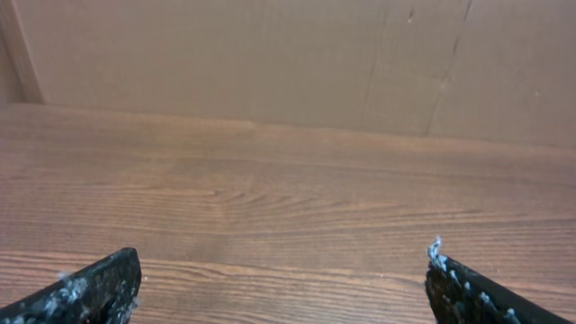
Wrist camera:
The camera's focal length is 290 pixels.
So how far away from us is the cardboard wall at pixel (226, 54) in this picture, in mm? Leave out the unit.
557

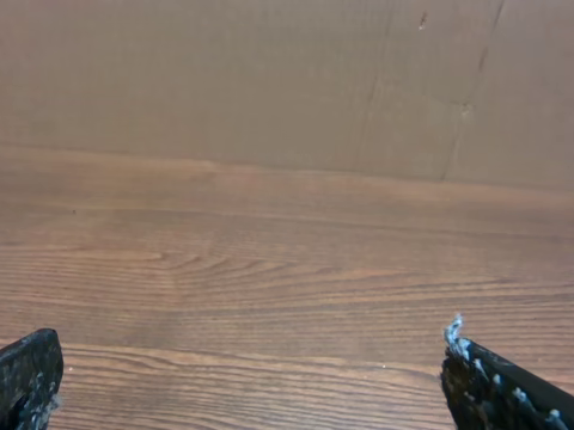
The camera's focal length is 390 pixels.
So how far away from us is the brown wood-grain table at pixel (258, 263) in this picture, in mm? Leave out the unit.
397

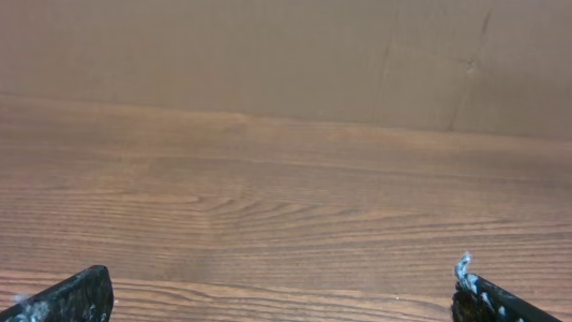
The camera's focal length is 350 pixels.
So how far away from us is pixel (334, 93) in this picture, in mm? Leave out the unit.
602

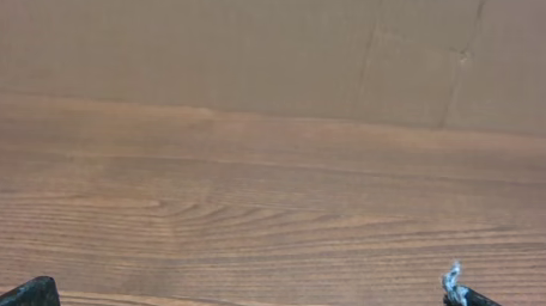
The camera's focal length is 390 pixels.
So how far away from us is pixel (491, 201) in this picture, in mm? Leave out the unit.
460

